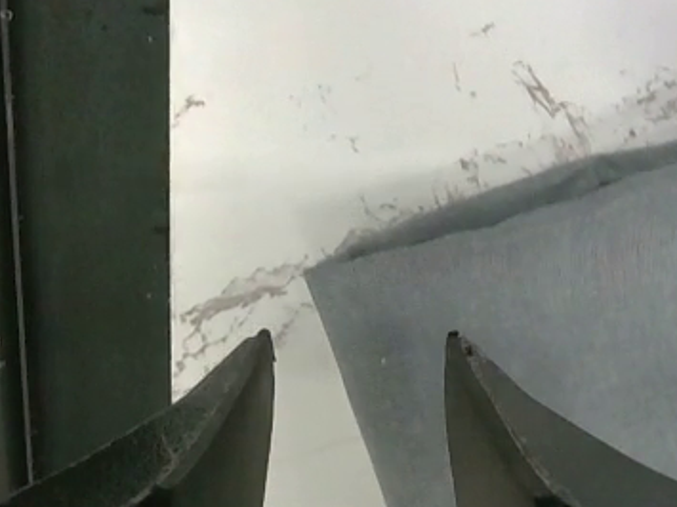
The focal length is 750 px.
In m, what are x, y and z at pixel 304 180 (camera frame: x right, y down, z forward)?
(-0.009, -0.019, 0.194)

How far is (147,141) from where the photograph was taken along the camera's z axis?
0.185m

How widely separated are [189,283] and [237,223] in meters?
0.020

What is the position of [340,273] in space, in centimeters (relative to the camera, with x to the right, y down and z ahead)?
(0.1, 0.5, 18.5)

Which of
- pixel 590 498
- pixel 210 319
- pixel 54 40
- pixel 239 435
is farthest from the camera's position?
pixel 210 319

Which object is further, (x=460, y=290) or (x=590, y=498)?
(x=460, y=290)

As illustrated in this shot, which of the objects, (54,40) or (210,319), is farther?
(210,319)

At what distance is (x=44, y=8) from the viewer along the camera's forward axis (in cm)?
17.3

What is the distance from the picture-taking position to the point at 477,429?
104 mm

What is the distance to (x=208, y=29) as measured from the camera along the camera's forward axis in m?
0.180

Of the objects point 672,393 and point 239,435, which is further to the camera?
point 672,393

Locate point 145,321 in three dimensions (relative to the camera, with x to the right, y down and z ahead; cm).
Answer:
(-5.0, 1.8, 19.5)

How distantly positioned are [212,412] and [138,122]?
10.2 centimetres

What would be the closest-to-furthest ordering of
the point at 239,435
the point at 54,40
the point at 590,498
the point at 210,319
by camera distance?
the point at 590,498 < the point at 239,435 < the point at 54,40 < the point at 210,319

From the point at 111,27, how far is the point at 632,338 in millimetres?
155

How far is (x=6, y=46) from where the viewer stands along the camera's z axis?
17.3cm

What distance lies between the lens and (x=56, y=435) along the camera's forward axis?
19.7 cm

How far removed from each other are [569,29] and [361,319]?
0.316 ft

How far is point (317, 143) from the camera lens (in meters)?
0.192

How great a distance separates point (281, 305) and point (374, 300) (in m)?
0.028

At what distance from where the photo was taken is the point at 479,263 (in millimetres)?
189

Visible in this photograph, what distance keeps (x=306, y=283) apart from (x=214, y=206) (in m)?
0.032

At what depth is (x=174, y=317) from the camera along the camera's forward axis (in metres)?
0.195
